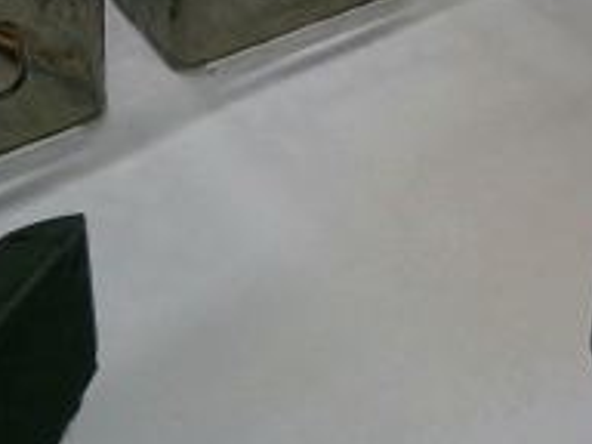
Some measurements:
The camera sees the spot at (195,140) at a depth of 27.4 cm.
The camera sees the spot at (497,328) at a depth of 24.9 cm.
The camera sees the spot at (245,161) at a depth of 27.2 cm.
